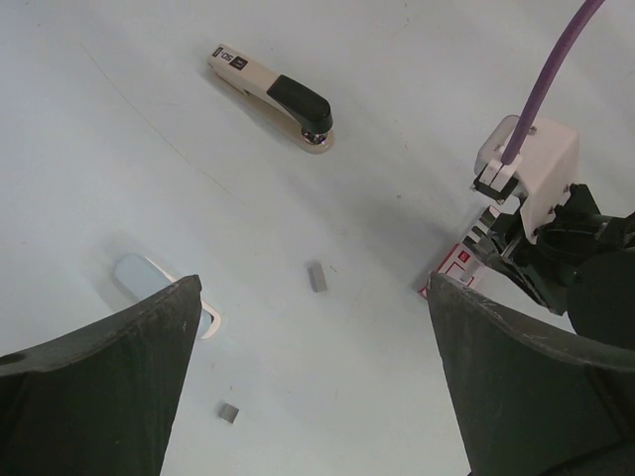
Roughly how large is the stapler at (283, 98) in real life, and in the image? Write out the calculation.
Real size ≈ 15.2 cm
Edges: (219, 46), (332, 139)
Apparent size = √((332 − 219)² + (139 − 46)²) = 146 px
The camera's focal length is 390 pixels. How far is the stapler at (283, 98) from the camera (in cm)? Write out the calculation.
Depth = focal length × real size ÷ apparent size = 390 × 15.2 ÷ 146 = 40.6 cm
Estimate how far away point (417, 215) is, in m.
0.41
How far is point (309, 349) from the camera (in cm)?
38.1
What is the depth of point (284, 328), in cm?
38.3
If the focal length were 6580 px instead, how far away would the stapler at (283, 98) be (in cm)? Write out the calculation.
Depth = focal length × real size ÷ apparent size = 6580 × 15.2 ÷ 146 = 685.0 cm
